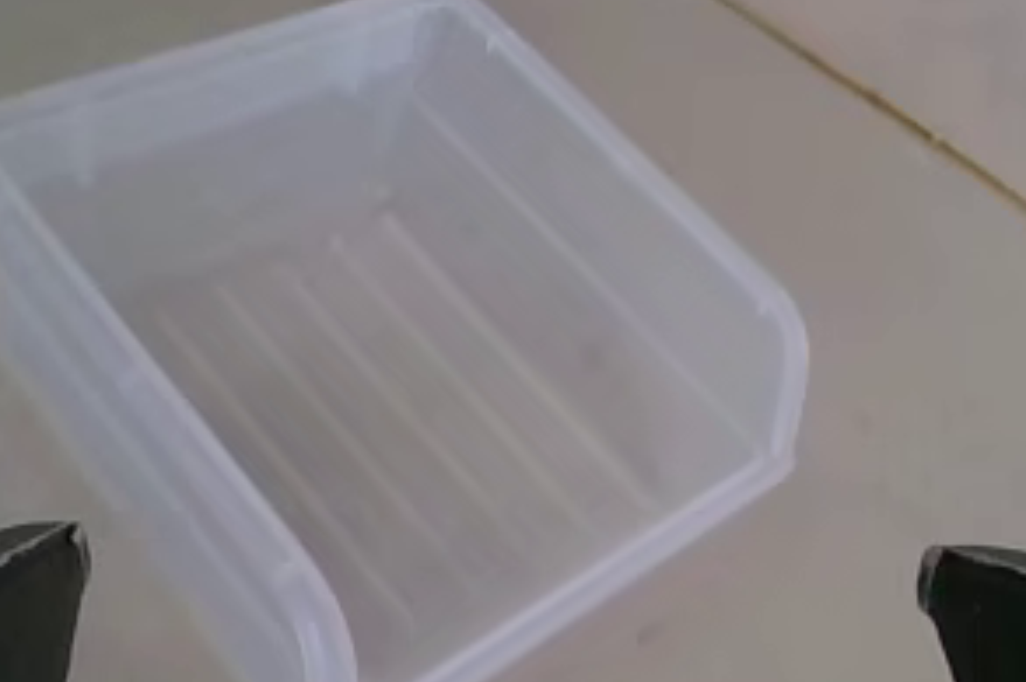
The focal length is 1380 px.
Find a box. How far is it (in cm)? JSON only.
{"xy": [397, 368], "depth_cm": 25.3}
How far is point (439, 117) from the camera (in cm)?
26.2
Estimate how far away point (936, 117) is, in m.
0.349
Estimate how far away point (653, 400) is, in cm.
25.9
